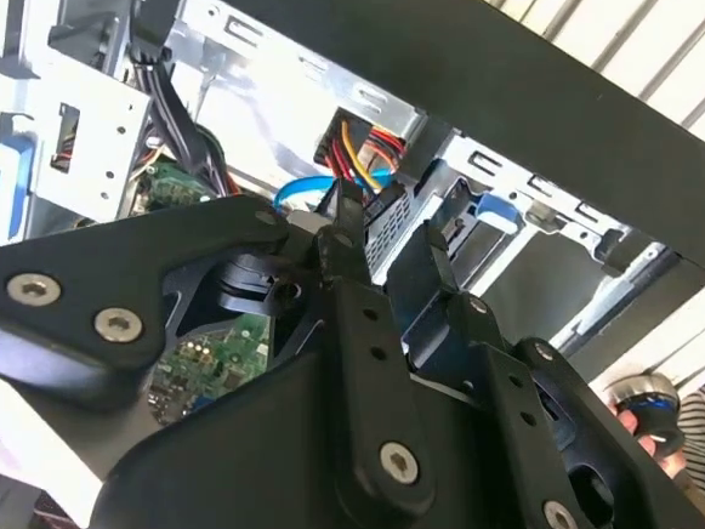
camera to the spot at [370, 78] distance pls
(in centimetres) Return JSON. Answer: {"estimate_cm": 14.9}
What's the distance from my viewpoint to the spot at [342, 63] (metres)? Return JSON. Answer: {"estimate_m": 0.147}
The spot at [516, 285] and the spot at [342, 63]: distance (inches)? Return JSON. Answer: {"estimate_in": 7.9}
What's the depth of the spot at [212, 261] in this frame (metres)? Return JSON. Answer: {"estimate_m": 0.098}
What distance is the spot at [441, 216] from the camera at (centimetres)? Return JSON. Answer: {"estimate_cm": 20.8}
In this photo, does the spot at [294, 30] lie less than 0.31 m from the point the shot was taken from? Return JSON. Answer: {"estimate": true}
